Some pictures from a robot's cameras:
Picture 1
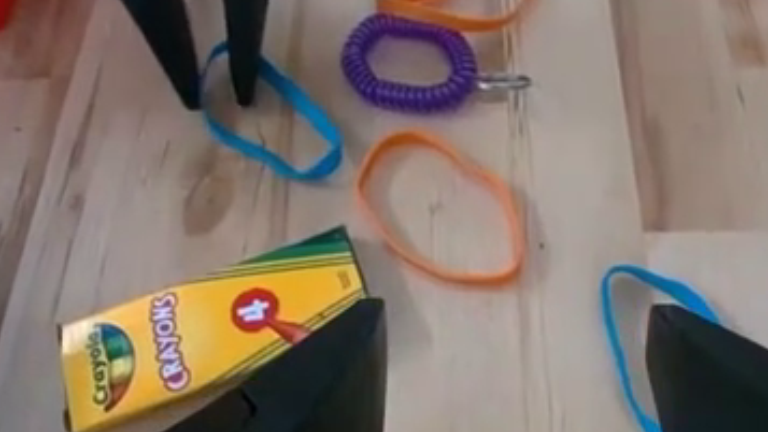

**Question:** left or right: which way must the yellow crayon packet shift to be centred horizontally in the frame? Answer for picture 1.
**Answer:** right

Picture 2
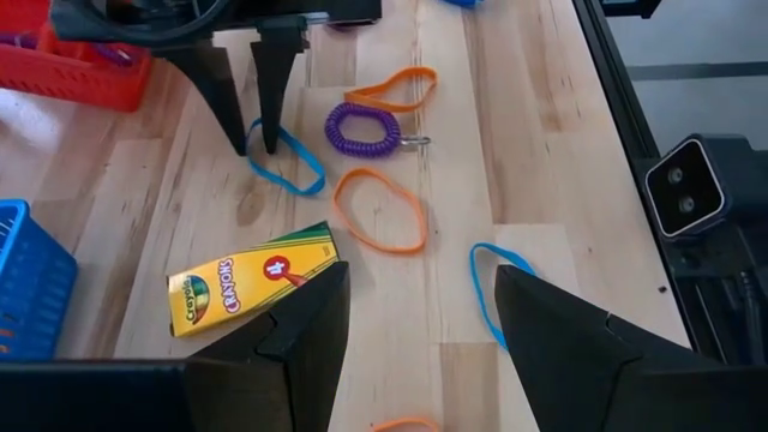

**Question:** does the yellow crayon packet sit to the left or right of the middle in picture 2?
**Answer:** left

